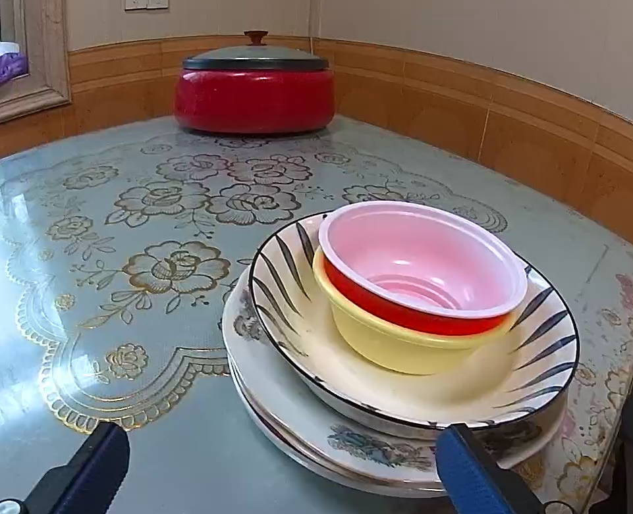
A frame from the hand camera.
Prompt: How far is it from point (469, 69) over to point (267, 347) (inches)?
Response: 59.0 inches

Prompt: How far is it from point (309, 420) over to point (348, 250) (inches)?
Response: 4.4 inches

Prompt: How far is it from point (577, 156) over to point (39, 257) (inches)?
Response: 57.2 inches

Prompt: Need depth of point (39, 257) from the camera. Answer in inches.
Response: 13.4 inches

Prompt: What's the camera's distance to point (309, 420) (inches)?
Response: 6.5 inches

Prompt: I'd like the distance from the camera to point (348, 250). Answer in inches.
Response: 9.7 inches

Prompt: Which sits in front relative to the camera, point (469, 69) or point (10, 222)?
Response: point (10, 222)

Prompt: Which sits closer to the camera, point (577, 156) or point (267, 347), in this frame?
Response: point (267, 347)

